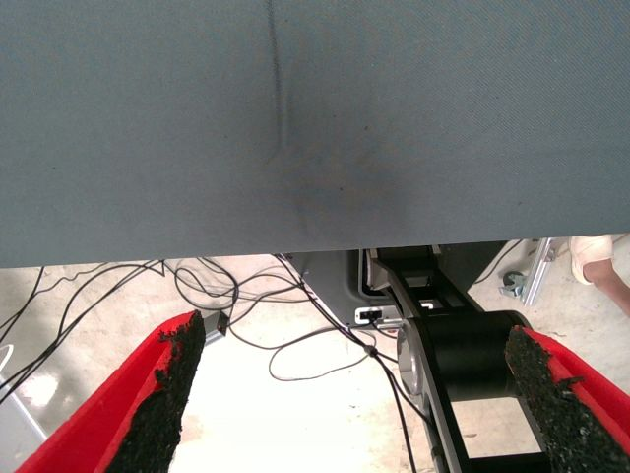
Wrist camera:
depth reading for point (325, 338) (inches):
59
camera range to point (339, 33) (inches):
7
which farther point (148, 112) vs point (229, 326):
point (229, 326)
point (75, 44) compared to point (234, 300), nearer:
point (75, 44)
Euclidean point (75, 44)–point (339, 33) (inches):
5
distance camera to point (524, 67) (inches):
8
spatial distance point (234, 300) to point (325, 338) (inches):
15
